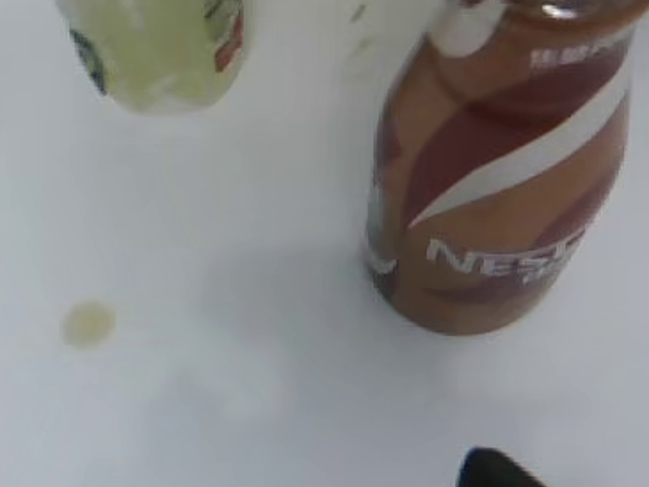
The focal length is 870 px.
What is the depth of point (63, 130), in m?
0.295
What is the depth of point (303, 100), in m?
0.289
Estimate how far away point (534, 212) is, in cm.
18.8
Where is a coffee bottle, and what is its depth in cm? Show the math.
Location: (512, 144)
Opposite edges: (389, 94), (622, 157)
Span in the image = sqrt((622 - 389)^2 + (157 - 94)^2) = 241 px
Actual span: about 5.1 cm
Distance from the camera = focal length * actual span / span in the image = 870 * 5.1 / 241 = 18.4 cm
